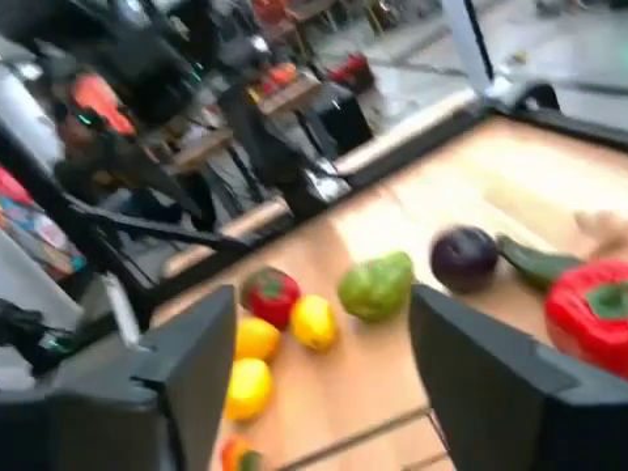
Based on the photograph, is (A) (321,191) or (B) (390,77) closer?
(A) (321,191)

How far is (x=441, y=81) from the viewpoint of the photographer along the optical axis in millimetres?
3537

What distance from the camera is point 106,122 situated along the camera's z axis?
1.034ft

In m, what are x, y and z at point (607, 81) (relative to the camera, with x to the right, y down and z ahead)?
(1.662, -0.874, 2.491)

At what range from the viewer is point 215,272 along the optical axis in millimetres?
796

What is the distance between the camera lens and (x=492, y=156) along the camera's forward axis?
656 millimetres

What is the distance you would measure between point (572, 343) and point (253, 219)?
0.666 meters

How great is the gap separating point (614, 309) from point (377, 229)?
38.1 cm

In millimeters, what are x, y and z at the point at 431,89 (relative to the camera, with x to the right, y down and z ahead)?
(944, -1186, 3486)

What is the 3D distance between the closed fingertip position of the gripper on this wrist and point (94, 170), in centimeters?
27.5

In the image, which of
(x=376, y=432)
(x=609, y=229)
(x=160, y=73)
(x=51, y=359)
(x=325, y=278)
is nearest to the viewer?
(x=160, y=73)

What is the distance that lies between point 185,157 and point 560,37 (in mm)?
3040

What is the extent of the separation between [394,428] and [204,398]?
0.338 meters

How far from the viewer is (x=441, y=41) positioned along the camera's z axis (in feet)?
14.336

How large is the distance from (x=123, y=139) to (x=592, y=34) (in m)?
3.764

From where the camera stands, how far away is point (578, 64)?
2.848 m

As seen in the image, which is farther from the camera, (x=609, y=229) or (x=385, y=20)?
(x=385, y=20)

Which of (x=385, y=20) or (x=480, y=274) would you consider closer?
(x=480, y=274)

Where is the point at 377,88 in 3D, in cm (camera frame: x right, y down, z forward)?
(62.4, -146.9, 424.6)

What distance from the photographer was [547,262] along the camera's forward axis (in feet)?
1.310

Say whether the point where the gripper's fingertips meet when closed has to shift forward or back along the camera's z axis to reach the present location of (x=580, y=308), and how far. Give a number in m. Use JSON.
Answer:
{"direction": "forward", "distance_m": 0.183}

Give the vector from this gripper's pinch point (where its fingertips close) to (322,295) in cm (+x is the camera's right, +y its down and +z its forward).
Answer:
(0.8, 6.3, 46.8)

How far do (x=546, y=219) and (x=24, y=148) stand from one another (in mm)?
757

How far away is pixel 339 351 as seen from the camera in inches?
18.71

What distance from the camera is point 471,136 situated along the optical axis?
2.429 ft

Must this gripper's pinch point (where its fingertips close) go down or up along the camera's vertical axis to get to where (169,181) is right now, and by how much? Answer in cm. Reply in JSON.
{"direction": "up", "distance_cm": 6.3}

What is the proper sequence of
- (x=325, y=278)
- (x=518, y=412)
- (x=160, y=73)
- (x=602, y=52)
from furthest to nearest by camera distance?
(x=602, y=52) > (x=325, y=278) > (x=160, y=73) > (x=518, y=412)
